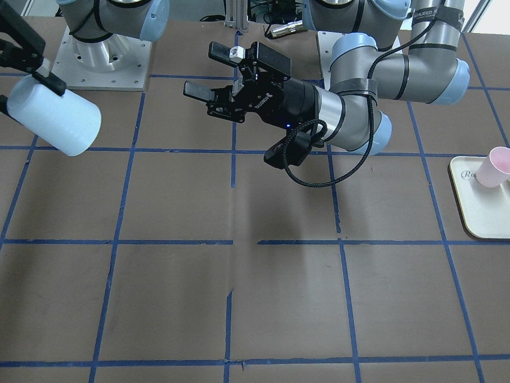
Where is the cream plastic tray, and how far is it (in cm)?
(497, 212), 91.3 cm
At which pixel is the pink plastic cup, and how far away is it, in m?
(501, 164), 0.933 m
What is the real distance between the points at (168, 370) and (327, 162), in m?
0.577
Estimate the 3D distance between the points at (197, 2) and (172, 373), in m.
2.124
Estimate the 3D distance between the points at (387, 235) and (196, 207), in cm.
43.7
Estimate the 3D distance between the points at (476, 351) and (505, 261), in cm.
22.2
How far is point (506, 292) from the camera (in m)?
0.825
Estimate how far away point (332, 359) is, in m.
0.742
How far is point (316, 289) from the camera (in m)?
0.807
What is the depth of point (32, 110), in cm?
44.0
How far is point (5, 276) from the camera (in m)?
0.794
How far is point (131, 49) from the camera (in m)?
1.107
